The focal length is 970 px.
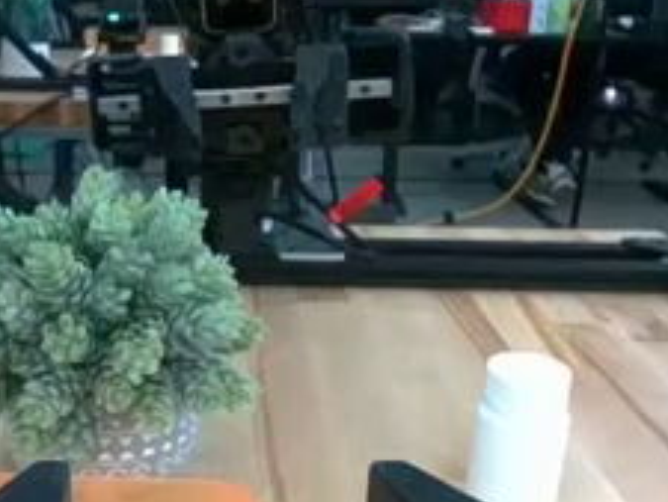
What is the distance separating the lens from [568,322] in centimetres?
72.6

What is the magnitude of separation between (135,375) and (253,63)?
0.820 feet

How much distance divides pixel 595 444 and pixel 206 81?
29.3 cm

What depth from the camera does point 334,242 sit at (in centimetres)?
79.0

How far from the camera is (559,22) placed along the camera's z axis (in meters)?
3.855

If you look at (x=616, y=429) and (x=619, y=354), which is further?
(x=619, y=354)

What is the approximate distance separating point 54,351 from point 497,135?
3.789 m

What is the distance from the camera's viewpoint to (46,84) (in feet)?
5.814

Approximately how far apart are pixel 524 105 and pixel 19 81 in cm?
252.9

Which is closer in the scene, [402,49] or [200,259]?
[200,259]

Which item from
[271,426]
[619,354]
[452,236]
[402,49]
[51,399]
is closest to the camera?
[51,399]

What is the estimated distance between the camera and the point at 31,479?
9.4 cm

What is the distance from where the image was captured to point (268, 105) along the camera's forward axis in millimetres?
576

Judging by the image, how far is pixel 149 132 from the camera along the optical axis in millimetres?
566

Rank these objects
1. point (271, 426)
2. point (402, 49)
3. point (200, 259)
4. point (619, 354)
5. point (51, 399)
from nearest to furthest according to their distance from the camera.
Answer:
point (51, 399) → point (200, 259) → point (271, 426) → point (402, 49) → point (619, 354)

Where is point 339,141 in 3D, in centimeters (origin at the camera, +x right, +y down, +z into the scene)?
(0.0, -6.3, 58.1)

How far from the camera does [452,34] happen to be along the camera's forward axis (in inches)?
151.47

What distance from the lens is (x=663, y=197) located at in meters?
4.367

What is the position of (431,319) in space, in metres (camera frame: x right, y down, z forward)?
(0.066, 0.050, 0.714)

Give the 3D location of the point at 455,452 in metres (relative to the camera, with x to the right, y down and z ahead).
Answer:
(0.061, 0.106, 0.518)

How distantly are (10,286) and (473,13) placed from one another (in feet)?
12.459

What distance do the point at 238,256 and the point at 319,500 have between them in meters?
0.316
